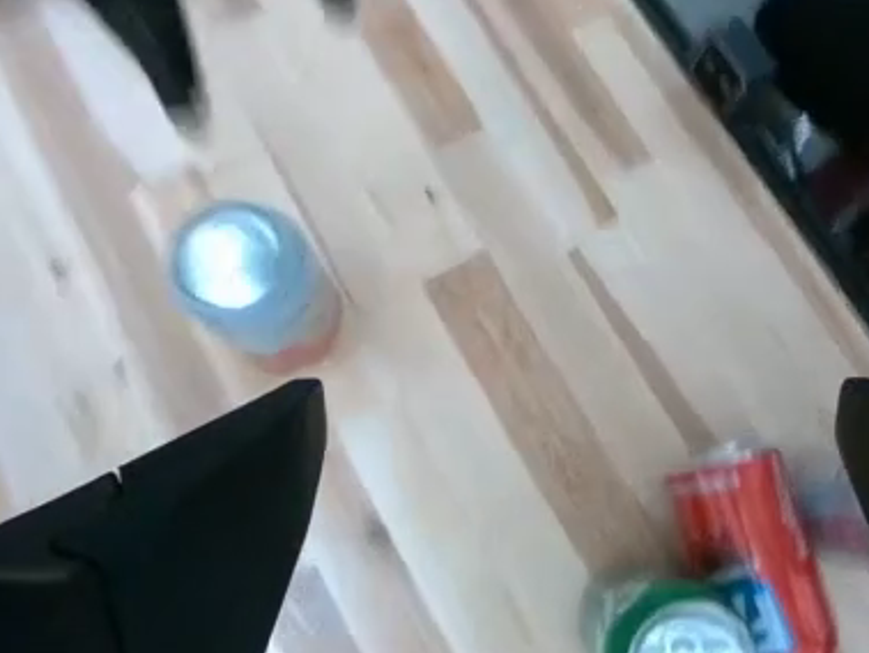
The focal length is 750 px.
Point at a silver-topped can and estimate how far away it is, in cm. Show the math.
Position in the image: (249, 277)
Edges: (213, 330), (304, 239)
Apparent size = √((304 - 213)² + (330 - 239)²) = 129 px
Physical size ≈ 6.0 cm
Depth = focal length · physical size / apparent size = 750 · 6.0 / 129 = 34.9 cm
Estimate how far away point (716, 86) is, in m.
0.495
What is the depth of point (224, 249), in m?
0.344
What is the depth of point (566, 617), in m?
0.418
